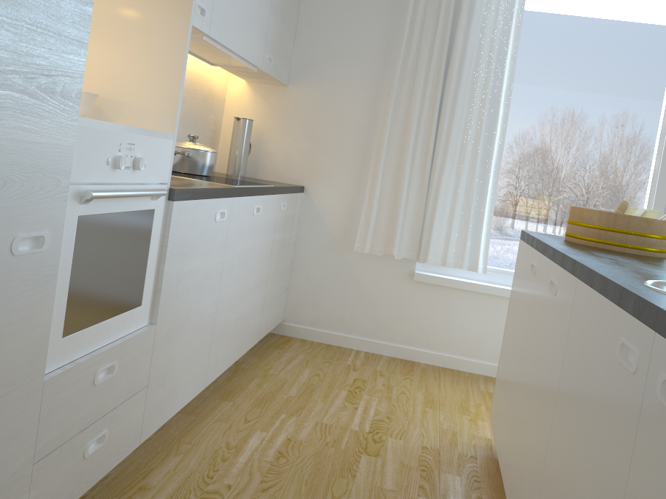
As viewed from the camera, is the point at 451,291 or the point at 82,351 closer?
the point at 82,351

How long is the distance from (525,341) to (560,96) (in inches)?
81.0

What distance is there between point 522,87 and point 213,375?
8.06 feet

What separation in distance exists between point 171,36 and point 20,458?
1256 millimetres

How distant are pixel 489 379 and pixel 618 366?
2721 millimetres

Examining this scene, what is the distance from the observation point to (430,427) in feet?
9.81

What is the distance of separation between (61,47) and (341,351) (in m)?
2.91

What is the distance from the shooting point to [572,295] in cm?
170

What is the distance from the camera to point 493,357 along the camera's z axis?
393 centimetres

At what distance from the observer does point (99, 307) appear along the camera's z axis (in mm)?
1751

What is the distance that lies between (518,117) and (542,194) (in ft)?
1.60

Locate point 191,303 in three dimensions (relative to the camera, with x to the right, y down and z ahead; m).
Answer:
(-0.52, 0.20, 2.40)

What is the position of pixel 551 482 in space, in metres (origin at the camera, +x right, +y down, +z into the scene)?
(0.53, 0.57, 1.62)

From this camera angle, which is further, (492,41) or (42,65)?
(492,41)

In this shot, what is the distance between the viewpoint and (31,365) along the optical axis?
4.77 feet

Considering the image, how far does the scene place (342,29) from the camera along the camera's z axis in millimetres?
3877

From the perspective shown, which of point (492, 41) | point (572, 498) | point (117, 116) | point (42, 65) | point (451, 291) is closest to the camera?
point (42, 65)

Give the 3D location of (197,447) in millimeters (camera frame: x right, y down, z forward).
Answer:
(-499, 727, 2431)

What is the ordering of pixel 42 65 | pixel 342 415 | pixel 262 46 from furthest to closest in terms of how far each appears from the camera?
1. pixel 262 46
2. pixel 342 415
3. pixel 42 65

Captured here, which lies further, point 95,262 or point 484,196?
point 484,196

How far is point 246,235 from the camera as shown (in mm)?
2940

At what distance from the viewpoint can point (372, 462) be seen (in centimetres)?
254

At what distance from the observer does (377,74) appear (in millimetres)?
3870
